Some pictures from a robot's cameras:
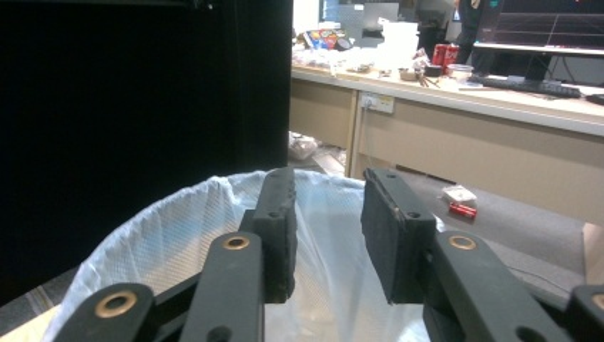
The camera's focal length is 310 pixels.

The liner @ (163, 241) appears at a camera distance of 24.4cm.
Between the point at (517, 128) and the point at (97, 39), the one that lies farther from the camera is the point at (517, 128).
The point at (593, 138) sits 109.5cm from the camera.
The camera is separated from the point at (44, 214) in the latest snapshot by 100.8cm.
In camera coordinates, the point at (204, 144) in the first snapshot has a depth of 140.0cm.
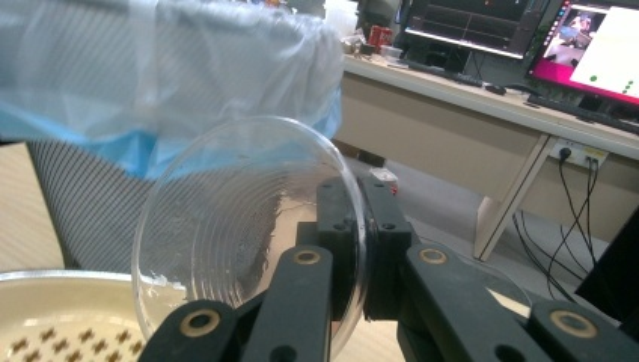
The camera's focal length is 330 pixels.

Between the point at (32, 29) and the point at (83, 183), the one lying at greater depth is the point at (83, 183).
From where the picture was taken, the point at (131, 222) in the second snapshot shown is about 21.5cm away.
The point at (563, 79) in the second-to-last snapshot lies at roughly 151.8cm from the camera.
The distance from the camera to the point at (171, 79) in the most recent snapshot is 15.4cm.
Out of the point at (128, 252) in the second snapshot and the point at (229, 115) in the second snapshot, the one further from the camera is the point at (128, 252) in the second snapshot.
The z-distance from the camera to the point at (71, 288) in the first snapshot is 16.8cm.
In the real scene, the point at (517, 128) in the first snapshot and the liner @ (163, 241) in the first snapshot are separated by 139.0cm, point to point.
